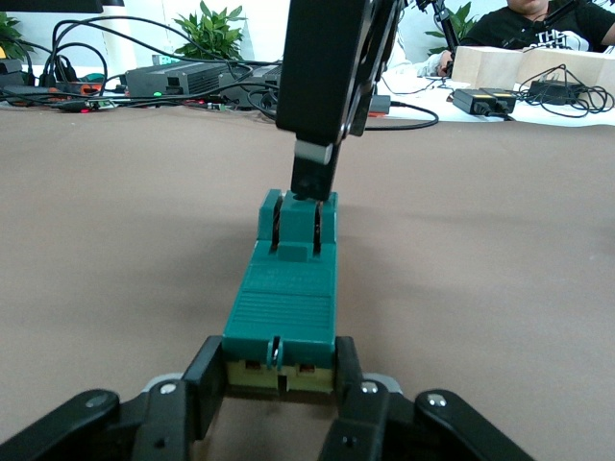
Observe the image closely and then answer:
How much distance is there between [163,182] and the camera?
0.347 meters

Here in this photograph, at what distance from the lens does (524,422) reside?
0.463ft

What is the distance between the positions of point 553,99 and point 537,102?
3.1 cm

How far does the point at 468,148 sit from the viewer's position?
457 millimetres

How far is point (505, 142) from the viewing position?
1.593 ft

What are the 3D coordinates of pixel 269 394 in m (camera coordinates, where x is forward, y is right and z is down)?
(0.151, -0.017, 0.065)

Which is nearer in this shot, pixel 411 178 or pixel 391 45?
pixel 391 45

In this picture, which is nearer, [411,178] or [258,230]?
[258,230]

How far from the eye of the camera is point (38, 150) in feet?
1.411

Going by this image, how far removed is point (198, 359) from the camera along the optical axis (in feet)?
0.451

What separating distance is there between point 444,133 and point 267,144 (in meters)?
0.251

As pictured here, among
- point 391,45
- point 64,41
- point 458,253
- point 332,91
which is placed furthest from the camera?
point 64,41

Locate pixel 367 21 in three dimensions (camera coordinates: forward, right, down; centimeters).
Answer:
(15.3, 2.4, -8.8)

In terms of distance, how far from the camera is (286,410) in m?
0.145

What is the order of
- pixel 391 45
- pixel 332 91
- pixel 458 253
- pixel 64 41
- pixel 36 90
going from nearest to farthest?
pixel 332 91, pixel 391 45, pixel 458 253, pixel 36 90, pixel 64 41

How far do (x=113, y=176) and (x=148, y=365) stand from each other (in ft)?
0.844

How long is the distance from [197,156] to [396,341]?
1.062ft

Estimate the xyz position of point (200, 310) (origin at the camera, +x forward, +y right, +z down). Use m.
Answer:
(0.194, -0.057, 0.040)

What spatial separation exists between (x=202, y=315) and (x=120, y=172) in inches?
9.73

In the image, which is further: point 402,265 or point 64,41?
point 64,41

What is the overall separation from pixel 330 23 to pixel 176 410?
0.476 ft

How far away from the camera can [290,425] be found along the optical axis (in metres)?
0.139

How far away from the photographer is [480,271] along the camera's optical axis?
0.229 m
